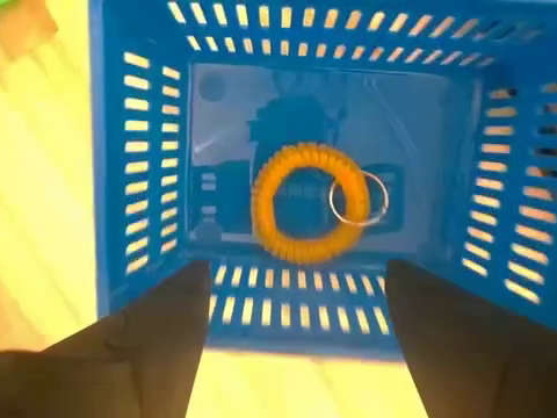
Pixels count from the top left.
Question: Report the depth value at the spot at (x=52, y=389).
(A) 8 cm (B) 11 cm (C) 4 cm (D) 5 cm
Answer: C

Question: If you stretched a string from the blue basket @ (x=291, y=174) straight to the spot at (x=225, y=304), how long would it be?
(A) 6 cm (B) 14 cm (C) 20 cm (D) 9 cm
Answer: A

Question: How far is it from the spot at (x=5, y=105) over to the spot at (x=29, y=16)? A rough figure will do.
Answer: 4 cm

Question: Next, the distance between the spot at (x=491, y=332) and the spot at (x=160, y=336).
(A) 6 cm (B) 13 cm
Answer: A

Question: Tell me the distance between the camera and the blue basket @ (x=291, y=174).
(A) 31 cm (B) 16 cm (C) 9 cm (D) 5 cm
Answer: B

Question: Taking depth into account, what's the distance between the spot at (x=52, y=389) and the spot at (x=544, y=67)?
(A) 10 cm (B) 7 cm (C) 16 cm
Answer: C

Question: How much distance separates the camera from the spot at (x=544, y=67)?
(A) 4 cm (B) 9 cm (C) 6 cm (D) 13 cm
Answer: D

